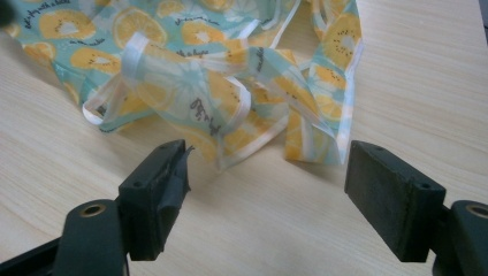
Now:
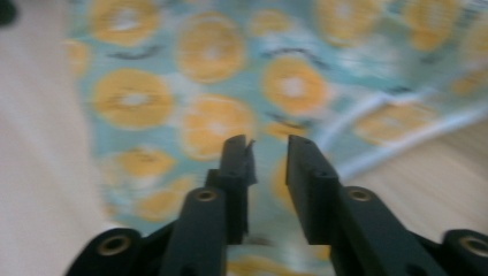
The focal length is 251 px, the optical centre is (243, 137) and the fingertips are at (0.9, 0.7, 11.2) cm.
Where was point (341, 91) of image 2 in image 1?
[232, 32]
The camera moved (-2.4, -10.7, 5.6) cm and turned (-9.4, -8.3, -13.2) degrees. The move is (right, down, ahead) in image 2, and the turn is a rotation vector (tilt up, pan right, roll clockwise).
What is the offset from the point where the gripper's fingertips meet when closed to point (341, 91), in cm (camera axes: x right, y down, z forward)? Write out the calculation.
Same point in image 1: (232, 32)
Lens distortion: small
Without the rotation = (232, 32) rotated by (9.4, 8.3, 13.2) degrees = (301, -17)
Parallax in y = -17 − 91 = -108 px
Pixels from centre = -17 − 137 = -154 px
Depth = (focal length × move down − pixels from centre × move ahead) ÷ parallax = (251 × (-10.7) − (-154) × 5.6) ÷ (-108) = (-2685.7 − (-862.4)) ÷ (-108) = -1823.3 ÷ (-108) = 16.9 cm
Right of the camera = (x − centre x) × depth ÷ focal length = (341 − 243) × 16.9 ÷ 251 = 6.6 cm
Down from the camera = (y − centre y) × depth ÷ focal length = (91 − 137) × 16.9 ÷ 251 = -3.1 cm
From the fingertips = (right, down, depth) − fingertips = (6.6, -3.1, 16.9) − (0.9, 0.7, 11.2) = (5.7, -3.8, 5.7) cm
Would closing now pinch that exact spot? no
